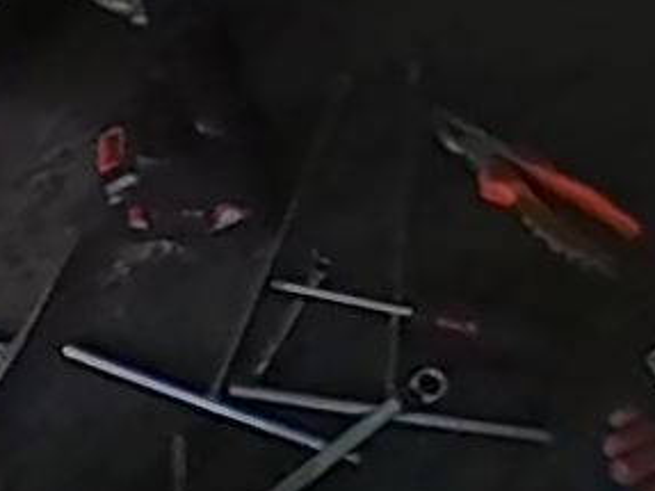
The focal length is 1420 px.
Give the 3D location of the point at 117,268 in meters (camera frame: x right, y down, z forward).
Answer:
(-0.136, 0.015, 0.911)

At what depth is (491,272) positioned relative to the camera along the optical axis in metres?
0.913

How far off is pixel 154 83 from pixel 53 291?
0.147 m

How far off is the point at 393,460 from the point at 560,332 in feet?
0.424

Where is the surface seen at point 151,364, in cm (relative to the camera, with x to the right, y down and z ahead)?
(-10.7, 7.2, 86.3)

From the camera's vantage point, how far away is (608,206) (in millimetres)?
925

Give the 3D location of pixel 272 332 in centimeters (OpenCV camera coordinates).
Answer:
(-3.5, 5.3, 88.6)

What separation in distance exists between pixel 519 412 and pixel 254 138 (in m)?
0.226

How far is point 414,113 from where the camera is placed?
3.164 ft

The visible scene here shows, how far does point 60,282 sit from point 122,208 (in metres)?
0.061

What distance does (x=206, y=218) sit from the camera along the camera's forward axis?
2.976 feet

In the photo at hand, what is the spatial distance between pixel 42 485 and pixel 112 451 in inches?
1.80

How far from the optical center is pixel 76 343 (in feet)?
2.857

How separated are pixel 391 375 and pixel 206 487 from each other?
0.439 ft

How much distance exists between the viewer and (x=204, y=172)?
90.0 cm

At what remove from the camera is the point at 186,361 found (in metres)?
0.862

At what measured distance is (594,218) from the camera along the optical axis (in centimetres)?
92.6

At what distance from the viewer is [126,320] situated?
2.880 ft
